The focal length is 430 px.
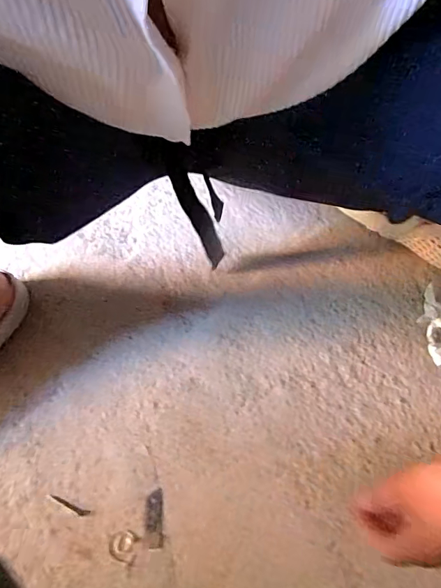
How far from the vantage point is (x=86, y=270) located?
1.952ft

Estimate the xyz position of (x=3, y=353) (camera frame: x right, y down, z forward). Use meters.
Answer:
(-0.266, 0.073, 0.533)

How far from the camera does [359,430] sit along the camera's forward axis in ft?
1.638

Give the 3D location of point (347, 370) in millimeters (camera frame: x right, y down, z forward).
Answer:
(157, 94, 531)

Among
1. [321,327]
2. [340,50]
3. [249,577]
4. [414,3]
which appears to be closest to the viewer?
[414,3]

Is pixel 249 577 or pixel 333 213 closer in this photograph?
pixel 249 577

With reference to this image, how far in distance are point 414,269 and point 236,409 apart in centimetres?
31.0

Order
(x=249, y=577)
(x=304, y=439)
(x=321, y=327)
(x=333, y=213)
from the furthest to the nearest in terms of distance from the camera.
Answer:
1. (x=333, y=213)
2. (x=321, y=327)
3. (x=304, y=439)
4. (x=249, y=577)

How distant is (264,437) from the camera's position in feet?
1.625

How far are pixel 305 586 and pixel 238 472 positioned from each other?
12.3 cm

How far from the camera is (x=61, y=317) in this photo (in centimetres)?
56.4

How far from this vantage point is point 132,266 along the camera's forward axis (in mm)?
599

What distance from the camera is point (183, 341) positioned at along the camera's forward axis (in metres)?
0.547

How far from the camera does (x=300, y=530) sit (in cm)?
45.5

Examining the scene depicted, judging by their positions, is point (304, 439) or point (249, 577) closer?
point (249, 577)

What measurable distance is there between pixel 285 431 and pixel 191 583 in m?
0.177

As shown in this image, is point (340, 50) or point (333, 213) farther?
point (333, 213)

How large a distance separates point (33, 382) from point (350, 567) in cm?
40.6

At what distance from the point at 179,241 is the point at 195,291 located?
0.081 metres

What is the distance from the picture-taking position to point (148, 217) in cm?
63.0

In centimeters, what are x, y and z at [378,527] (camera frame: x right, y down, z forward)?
(12.2, 18.0, 33.3)

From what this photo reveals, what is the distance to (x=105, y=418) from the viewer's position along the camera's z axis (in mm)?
507

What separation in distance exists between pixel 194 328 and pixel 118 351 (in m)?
0.099
